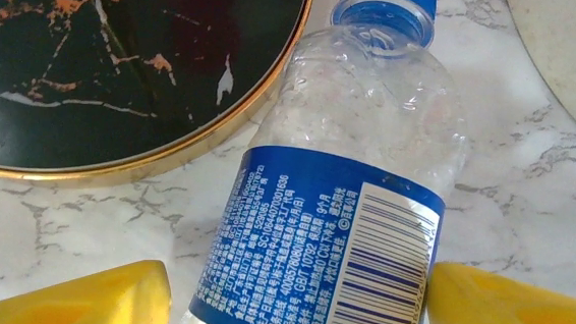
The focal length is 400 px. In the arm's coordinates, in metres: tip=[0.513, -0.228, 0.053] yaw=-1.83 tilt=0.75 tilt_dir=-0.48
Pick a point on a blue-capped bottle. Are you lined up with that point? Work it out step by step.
Blue-capped bottle: pixel (307, 307)
Going straight down, the gripper lands at: (297, 282)
Error right in the image ≈ -0.001 m
Error up in the image ≈ -0.002 m
Image right, in the arm's axes = (cos(yaw), sin(yaw)) = (cos(-1.83), sin(-1.83)) = (-0.256, -0.967)
Image up, in the arm's axes = (-sin(yaw), cos(yaw)) = (0.967, -0.256)
Move = error right × image right + error up × image up = -0.001 × (-0.256, -0.967) + (-0.002) × (0.967, -0.256) = (-0.002, 0.001) m
Target = tip + move = (0.513, -0.228) + (-0.002, 0.001) = (0.511, -0.227) m
Distance to move = √((-0.002)² + 0.001²) = 0.002 m
Lined up (within 0.02 m)? 0.002 < 0.02, so yes
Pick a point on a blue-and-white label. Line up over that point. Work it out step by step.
Blue-and-white label: pixel (313, 277)
Going straight down, the gripper lands at: (297, 282)
Error right in the image ≈ 0.000 m
Error up in the image ≈ 0.003 m
Image right, in the arm's axes = (cos(yaw), sin(yaw)) = (cos(-1.83), sin(-1.83)) = (-0.256, -0.967)
Image up, in the arm's axes = (-sin(yaw), cos(yaw)) = (0.967, -0.256)
Move = error right × image right + error up × image up = 0.000 × (-0.256, -0.967) + 0.003 × (0.967, -0.256) = (0.003, -0.001) m
Target = tip + move = (0.513, -0.228) + (0.003, -0.001) = (0.516, -0.229) m
Distance to move = √(0.003² + (-0.001)²) = 0.003 m
Already lined up (within 0.02 m)? 0.003 < 0.02, so yes
